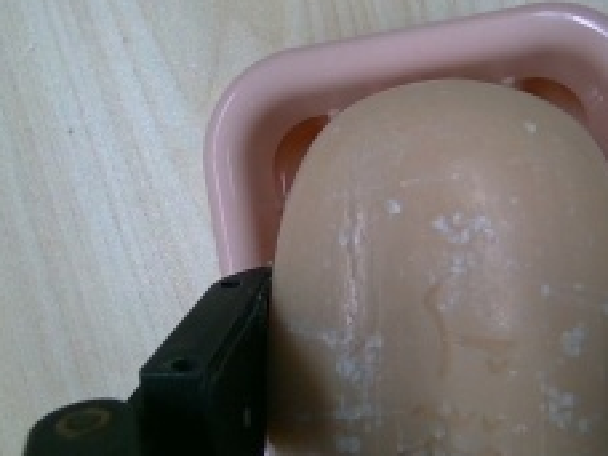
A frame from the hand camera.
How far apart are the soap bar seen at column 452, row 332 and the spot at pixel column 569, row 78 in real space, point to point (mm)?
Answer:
approximately 61mm
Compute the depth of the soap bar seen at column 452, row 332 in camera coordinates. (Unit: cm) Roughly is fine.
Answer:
approximately 7cm
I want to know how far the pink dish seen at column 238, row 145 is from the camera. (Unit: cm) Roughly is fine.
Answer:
approximately 11cm
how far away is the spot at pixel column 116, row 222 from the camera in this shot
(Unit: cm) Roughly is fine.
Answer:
approximately 15cm
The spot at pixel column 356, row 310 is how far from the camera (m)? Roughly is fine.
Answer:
approximately 0.07m
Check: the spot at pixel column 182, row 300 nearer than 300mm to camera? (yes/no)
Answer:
yes
